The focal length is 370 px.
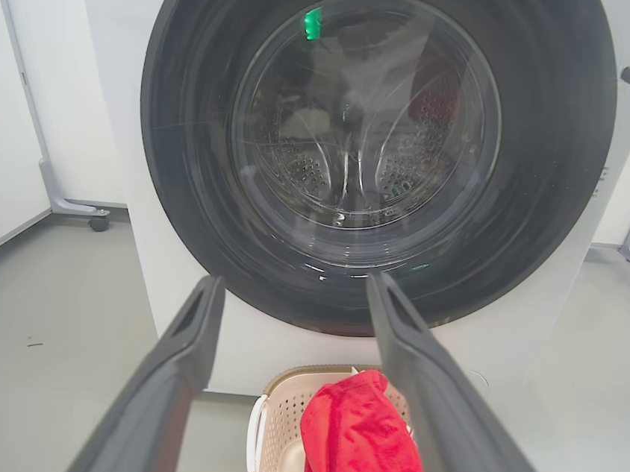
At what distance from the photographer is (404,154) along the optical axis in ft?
1.51

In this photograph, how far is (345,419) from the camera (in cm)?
41.9

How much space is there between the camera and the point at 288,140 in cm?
46.3

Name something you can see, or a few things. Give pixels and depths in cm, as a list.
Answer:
- washing machine door [185,145]: 41.7 cm

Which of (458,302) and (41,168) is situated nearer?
(458,302)

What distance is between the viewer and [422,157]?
45.8cm

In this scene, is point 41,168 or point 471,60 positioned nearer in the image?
point 471,60

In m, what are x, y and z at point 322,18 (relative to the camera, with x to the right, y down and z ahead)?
(0.008, -0.226, 0.379)

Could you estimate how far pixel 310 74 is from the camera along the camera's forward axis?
42.3 centimetres

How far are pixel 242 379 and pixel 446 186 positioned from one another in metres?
0.42

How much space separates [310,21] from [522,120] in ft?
0.79

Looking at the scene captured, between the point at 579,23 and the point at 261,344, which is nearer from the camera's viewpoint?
the point at 579,23

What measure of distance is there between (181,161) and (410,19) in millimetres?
292

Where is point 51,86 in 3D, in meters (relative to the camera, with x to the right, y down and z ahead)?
(-0.699, -0.399, 0.913)

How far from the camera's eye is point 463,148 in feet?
1.43

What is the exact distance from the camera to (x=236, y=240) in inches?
18.25

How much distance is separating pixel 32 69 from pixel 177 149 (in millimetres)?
821

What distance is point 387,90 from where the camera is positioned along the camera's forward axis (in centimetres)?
42.7
